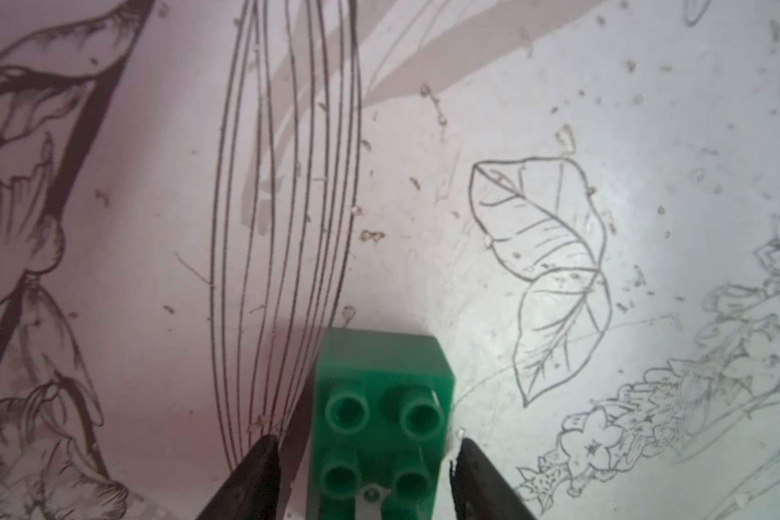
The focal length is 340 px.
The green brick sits 2.4 centimetres from the gripper's fingertips.
